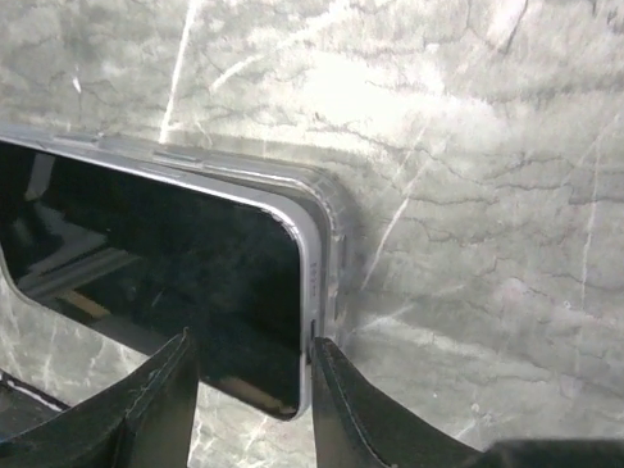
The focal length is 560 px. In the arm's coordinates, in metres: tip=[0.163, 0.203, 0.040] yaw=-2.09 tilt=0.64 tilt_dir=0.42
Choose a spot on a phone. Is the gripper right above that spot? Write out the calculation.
Phone: pixel (153, 246)
Going straight down, the gripper lands at: (275, 324)
Gap right in the picture ≈ -0.046 m
Gap up in the picture ≈ 0.012 m
Picture right, in the arm's axes = (cos(yaw), sin(yaw)) = (cos(-2.09), sin(-2.09)) = (-0.496, -0.868)
Picture up, in the arm's axes = (-sin(yaw), cos(yaw)) = (0.868, -0.496)
Move = gap right · picture right + gap up · picture up = -0.046 · (-0.496, -0.868) + 0.012 · (0.868, -0.496) = (0.033, 0.034) m
Target = tip + move = (0.163, 0.203) + (0.033, 0.034) = (0.196, 0.237) m
Length of the move = √(0.033² + 0.034²) = 0.047 m
Lined up (within 0.02 m)? 0.047 ≥ 0.02, so no
